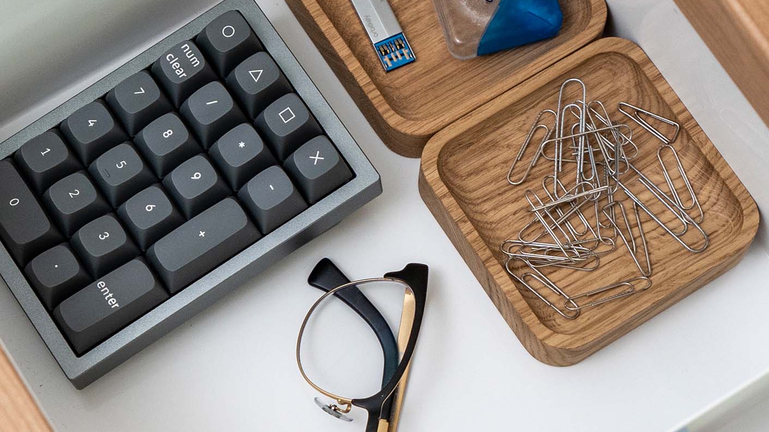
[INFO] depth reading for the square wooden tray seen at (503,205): 58 centimetres
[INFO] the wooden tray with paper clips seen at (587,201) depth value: 58 centimetres
